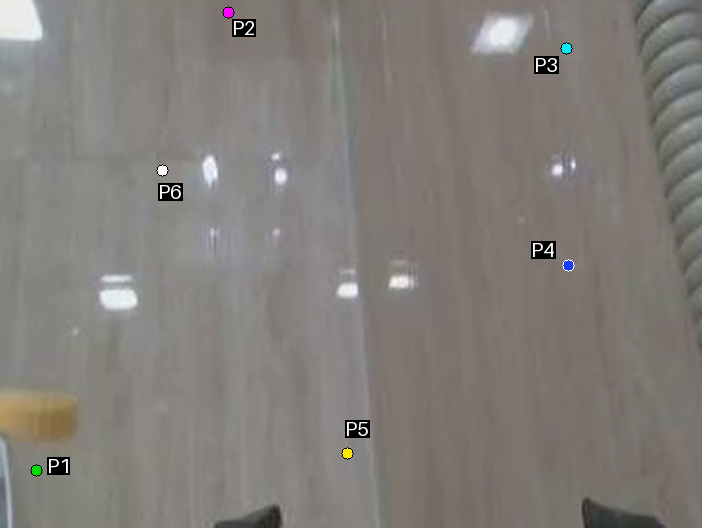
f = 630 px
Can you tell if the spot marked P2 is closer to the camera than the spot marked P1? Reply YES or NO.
NO.
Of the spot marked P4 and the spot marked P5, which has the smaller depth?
The spot marked P4.
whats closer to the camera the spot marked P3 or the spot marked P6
The spot marked P3.
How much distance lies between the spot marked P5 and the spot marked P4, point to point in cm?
51.7 cm.
